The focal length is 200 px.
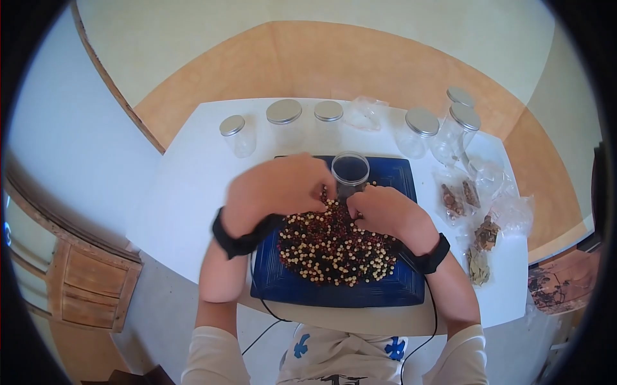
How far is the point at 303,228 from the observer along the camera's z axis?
1.206ft

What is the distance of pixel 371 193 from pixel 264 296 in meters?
0.254

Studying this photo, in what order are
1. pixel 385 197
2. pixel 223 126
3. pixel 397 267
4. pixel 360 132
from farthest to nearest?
1. pixel 360 132
2. pixel 223 126
3. pixel 397 267
4. pixel 385 197

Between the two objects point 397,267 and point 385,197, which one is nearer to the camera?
point 385,197

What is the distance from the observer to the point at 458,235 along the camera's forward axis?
0.327 meters

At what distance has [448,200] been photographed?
1.160 ft

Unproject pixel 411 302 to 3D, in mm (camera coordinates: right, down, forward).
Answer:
(184, 194, 271)

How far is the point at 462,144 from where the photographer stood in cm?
41.9

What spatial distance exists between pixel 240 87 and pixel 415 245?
4.603 feet

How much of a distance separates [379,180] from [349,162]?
0.268ft

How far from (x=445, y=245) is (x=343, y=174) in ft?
0.797

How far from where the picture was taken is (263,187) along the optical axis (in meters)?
0.193

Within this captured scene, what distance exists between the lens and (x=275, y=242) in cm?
36.1

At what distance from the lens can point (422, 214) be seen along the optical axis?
0.763 ft

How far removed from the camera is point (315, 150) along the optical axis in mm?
477

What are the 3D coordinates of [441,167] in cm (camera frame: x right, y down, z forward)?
(34.1, -6.3, 41.3)

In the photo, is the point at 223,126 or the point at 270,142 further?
the point at 270,142

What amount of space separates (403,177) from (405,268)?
194 mm

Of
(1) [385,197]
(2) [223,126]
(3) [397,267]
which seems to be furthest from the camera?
(2) [223,126]

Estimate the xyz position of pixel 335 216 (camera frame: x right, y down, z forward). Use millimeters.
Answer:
(56, 46, 370)

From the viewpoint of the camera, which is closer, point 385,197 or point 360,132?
point 385,197

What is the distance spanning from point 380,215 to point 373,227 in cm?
2.4

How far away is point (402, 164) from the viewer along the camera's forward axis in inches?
16.02
